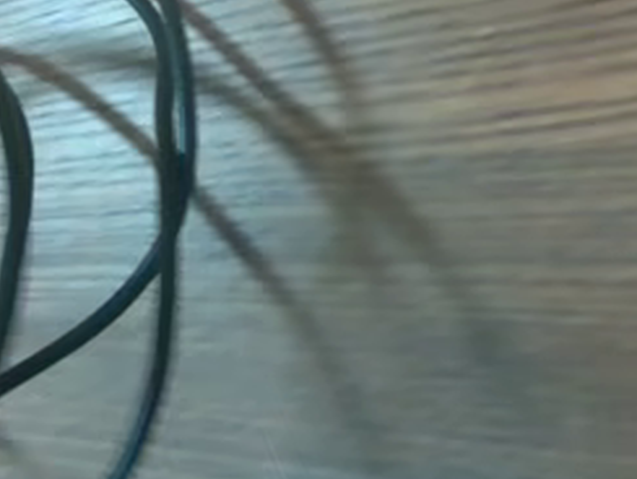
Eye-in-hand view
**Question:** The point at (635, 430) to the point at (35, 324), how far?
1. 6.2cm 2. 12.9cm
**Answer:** 2

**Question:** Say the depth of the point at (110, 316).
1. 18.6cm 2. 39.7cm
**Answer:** 1

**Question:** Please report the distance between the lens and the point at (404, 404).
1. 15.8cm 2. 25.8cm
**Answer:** 1

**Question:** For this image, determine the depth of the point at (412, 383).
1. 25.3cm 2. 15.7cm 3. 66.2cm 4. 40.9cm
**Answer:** 2

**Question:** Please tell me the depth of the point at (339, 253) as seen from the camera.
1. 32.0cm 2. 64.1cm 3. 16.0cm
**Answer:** 3

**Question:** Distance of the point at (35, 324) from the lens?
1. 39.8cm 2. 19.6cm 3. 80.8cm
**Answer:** 2

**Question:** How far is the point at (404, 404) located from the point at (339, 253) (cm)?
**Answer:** 3.0cm

